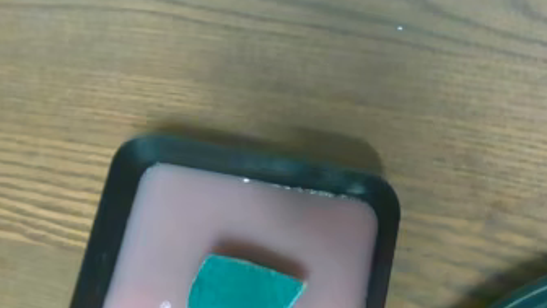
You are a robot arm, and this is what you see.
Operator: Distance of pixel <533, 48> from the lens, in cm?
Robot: Around 40.6 centimeters.
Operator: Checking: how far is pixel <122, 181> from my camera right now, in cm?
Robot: Around 36.8 centimeters.
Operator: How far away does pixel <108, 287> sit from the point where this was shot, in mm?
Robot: Around 352 millimeters.
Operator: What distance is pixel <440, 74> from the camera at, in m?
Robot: Around 0.402 meters.
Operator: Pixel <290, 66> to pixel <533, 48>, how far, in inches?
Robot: Around 6.9 inches.
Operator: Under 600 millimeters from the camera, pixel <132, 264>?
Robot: Yes.
